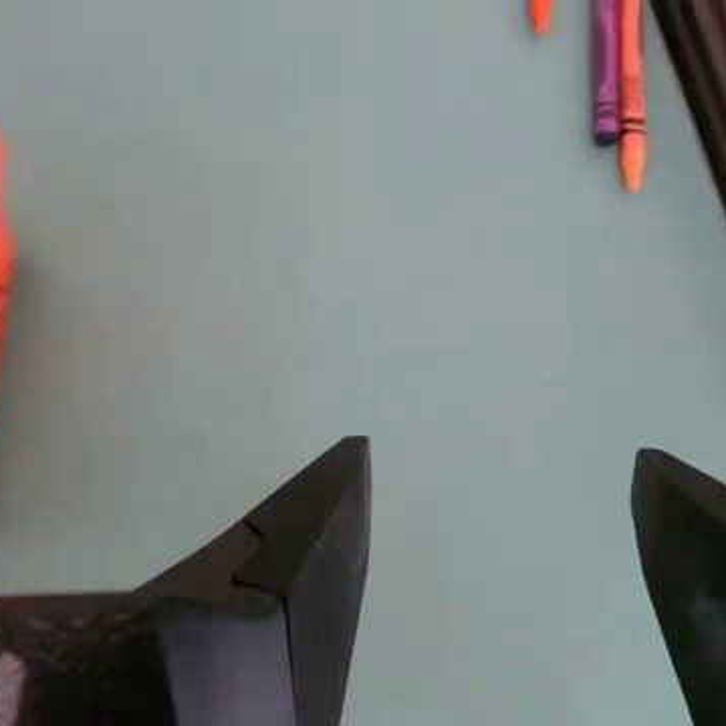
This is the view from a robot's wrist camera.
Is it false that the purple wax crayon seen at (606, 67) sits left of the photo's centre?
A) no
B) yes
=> B) yes
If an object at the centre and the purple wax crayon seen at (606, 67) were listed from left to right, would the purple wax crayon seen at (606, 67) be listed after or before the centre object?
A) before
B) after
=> B) after
